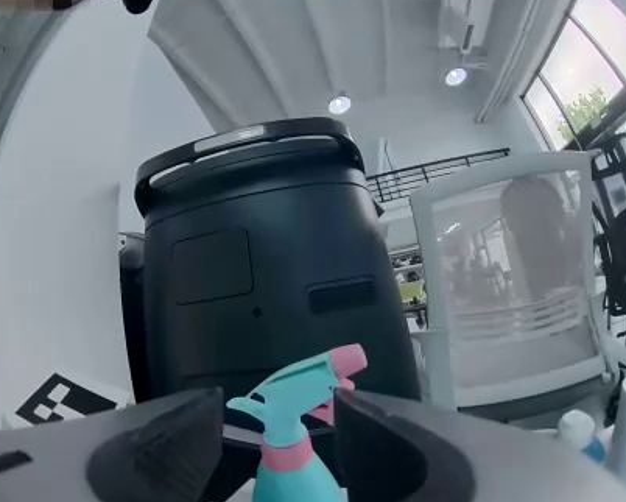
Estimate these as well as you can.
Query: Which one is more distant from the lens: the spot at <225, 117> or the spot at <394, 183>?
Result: My answer is the spot at <394, 183>.
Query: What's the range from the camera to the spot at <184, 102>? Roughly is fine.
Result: I'd estimate 2.3 m.
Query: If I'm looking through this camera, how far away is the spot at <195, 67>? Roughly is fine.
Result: Roughly 3.7 m from the viewpoint.
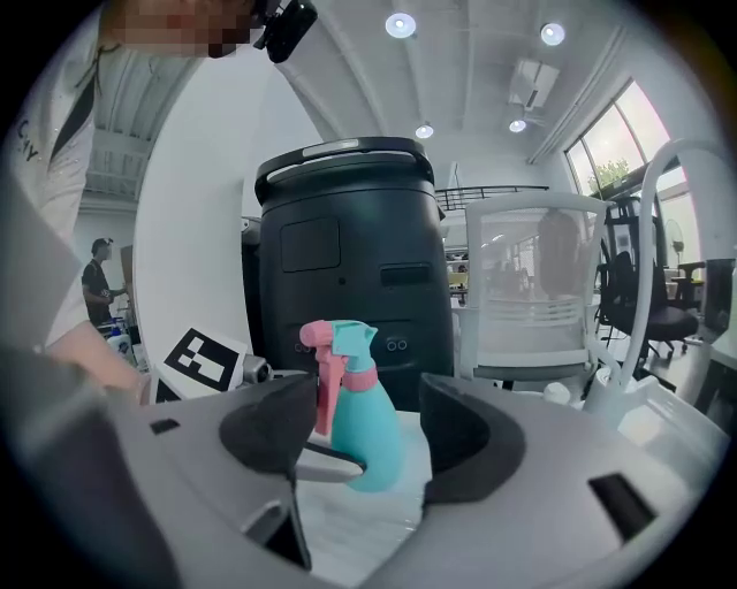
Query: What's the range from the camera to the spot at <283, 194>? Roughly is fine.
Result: I'd estimate 0.4 m.
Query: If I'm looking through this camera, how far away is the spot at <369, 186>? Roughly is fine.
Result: Roughly 0.4 m from the viewpoint.
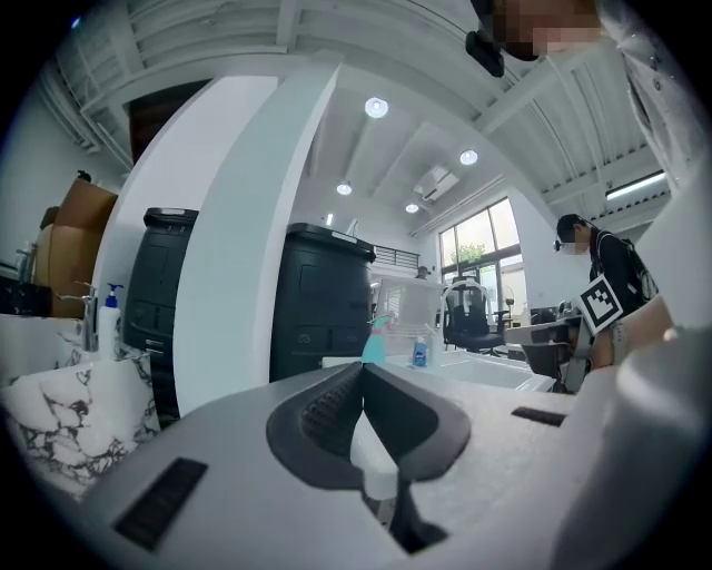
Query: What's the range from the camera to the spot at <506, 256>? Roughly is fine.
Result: I'd estimate 4.1 m.
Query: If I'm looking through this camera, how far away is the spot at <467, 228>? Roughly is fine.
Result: Roughly 5.4 m from the viewpoint.
